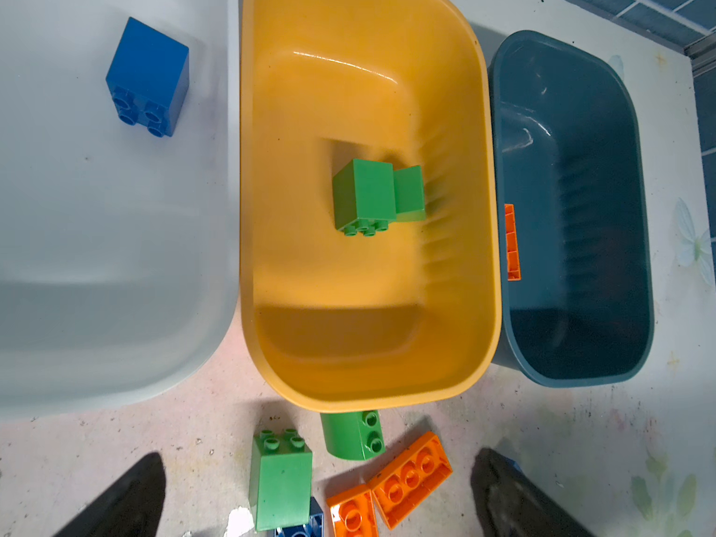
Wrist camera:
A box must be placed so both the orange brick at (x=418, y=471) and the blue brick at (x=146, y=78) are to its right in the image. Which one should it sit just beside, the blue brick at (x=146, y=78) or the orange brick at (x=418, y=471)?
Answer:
the blue brick
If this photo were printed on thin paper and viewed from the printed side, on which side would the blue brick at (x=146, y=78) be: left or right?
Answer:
left
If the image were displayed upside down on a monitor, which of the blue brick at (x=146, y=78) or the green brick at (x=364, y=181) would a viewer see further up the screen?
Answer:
the green brick
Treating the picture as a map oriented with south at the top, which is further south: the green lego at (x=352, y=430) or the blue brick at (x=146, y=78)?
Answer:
the blue brick
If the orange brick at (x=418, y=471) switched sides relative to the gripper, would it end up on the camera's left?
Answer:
yes
